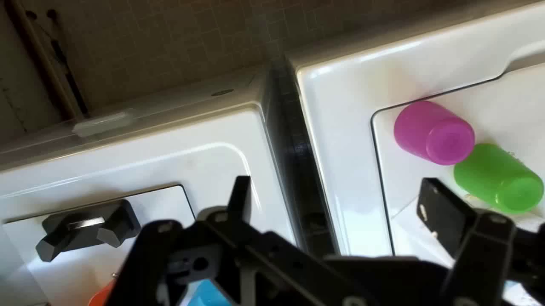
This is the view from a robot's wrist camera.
Find the true width of the cup at (434, 134). Tell me briefly.
Something like 2.6 inches.
What is the depth value of the cup at (434, 134)? Tell me briefly.
About 13.8 inches.
